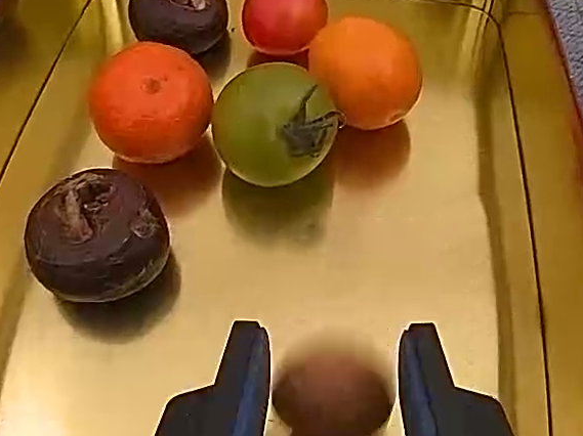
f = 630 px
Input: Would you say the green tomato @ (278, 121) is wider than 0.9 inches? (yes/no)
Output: Yes.
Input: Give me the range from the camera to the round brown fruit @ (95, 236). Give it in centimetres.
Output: 15.6
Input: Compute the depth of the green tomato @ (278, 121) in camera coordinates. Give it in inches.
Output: 6.9
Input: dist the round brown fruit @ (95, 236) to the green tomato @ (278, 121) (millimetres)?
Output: 59
